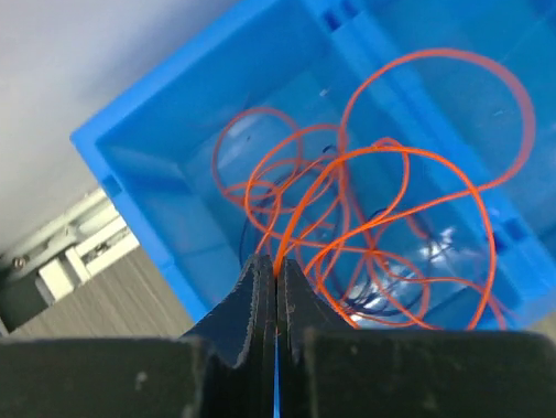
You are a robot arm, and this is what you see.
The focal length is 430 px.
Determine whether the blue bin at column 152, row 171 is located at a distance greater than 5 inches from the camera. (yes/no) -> Yes.
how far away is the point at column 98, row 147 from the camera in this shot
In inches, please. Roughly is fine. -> Roughly 9 inches.
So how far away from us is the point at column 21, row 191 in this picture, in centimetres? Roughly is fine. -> Roughly 31 centimetres.
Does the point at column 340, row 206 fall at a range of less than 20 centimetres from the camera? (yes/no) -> No.
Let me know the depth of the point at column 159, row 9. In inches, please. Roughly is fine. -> Roughly 9 inches.
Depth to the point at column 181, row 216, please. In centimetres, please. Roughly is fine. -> Roughly 27 centimetres.
